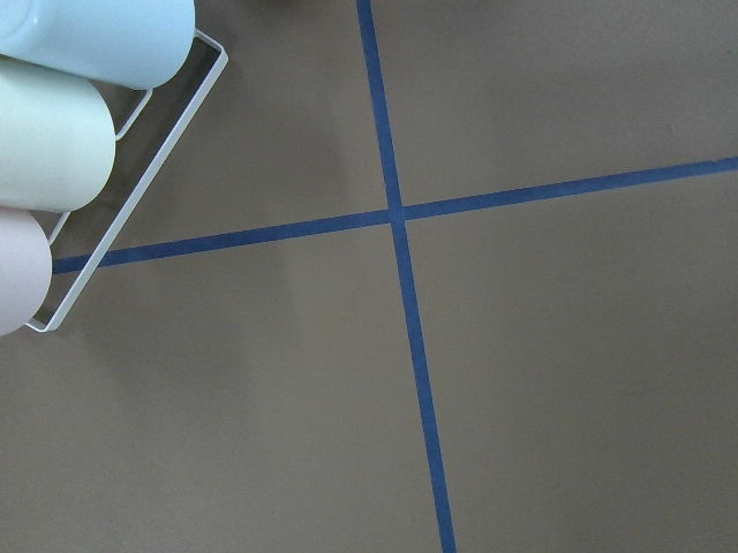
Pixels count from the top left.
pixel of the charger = no charger visible
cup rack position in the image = (141, 187)
